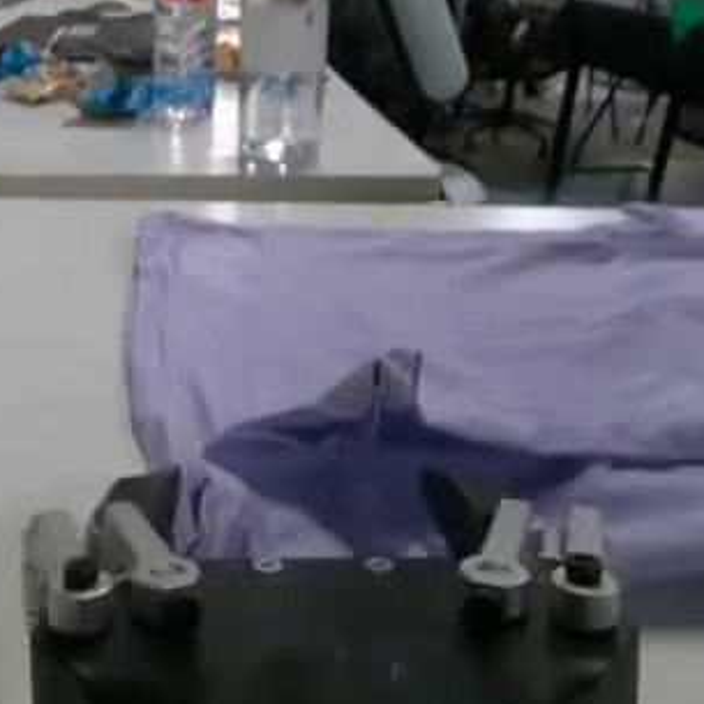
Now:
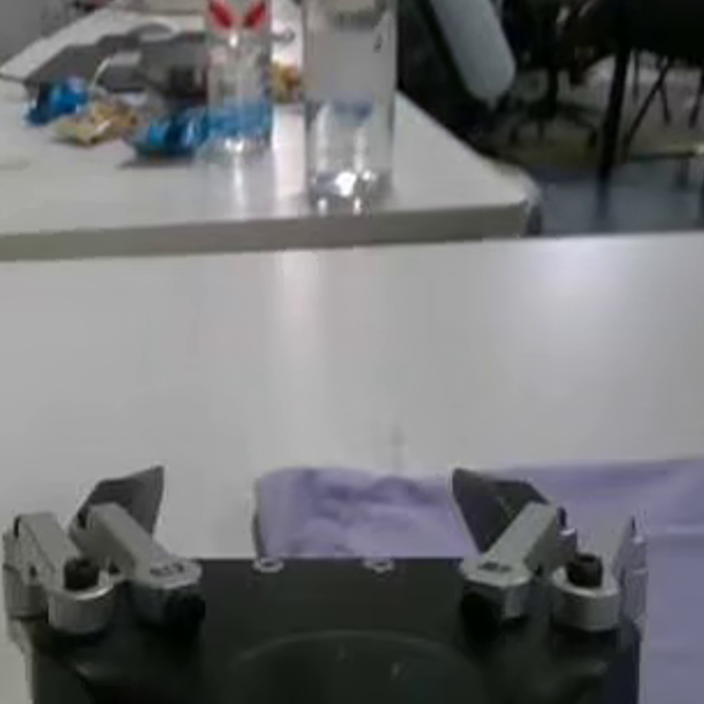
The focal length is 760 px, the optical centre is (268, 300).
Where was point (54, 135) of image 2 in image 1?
[2, 93]
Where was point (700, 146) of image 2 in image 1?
[644, 162]
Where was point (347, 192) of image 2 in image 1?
[275, 157]
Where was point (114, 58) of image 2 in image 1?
[70, 29]
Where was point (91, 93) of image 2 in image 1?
[42, 57]
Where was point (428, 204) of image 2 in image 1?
[349, 171]
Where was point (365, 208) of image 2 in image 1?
[290, 172]
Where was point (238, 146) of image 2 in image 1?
[180, 114]
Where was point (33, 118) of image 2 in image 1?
out of view
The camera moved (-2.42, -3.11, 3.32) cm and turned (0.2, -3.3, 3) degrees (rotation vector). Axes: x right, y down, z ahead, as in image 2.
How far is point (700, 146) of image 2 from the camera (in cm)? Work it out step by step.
Same point in image 1: (644, 162)
Lens distortion: small
With the camera's turn undone = (644, 162) rotated by (-0.2, 3.3, -3) degrees = (692, 139)
Shift in x = 692 - 700 = -8 px, too small to triangulate
Depth ≈ 319.7 cm
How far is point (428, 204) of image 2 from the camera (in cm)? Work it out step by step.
Same point in image 1: (349, 171)
Lens distortion: small
With the camera's turn undone = (349, 171) rotated by (-0.2, 3.3, -3) degrees = (387, 168)
Shift in x = 387 - 428 = -41 px
Pixels from centre = 387 - 268 = 119 px
Depth = (focal length · move right - pixels from centre · move ahead) / shift = (760 · (-2.42) - 119 · 3.32) / (-41) = (-1839.2 - 395.08) / (-41) = -2234.28 / (-41) = 54.5 cm
